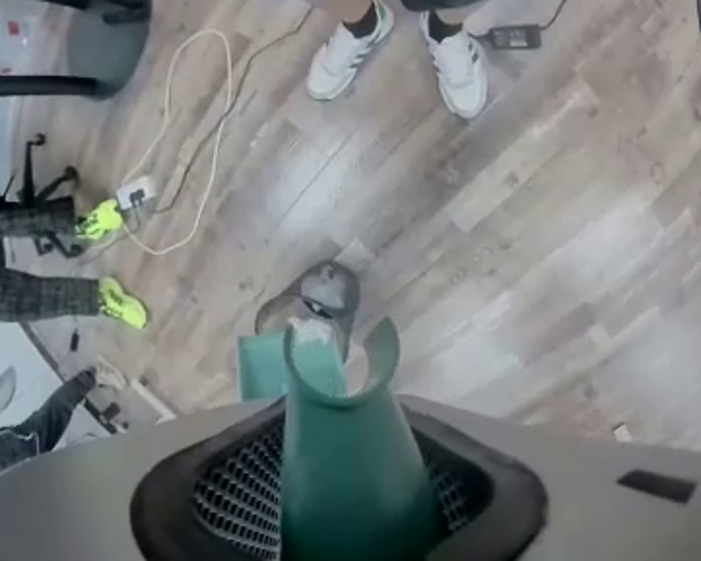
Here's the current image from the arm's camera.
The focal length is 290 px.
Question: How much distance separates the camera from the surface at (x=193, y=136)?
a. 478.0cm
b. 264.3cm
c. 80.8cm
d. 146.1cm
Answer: c. 80.8cm

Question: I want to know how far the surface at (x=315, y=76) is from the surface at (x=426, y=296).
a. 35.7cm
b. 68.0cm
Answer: b. 68.0cm

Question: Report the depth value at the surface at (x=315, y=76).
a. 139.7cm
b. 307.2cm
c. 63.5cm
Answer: c. 63.5cm

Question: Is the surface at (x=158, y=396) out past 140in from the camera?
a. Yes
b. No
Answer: b. No

